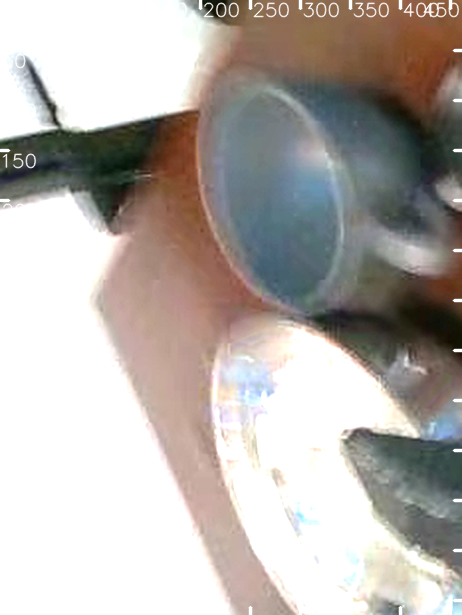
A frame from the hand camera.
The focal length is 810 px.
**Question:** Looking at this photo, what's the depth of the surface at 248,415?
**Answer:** 382 mm

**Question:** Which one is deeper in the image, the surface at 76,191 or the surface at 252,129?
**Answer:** the surface at 76,191

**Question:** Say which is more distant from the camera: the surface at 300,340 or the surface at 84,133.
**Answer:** the surface at 84,133

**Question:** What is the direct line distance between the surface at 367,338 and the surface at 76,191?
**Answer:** 660 mm

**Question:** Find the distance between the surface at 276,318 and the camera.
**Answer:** 329 mm

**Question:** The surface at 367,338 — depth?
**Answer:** 302 mm

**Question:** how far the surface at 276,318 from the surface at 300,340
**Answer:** 13 mm

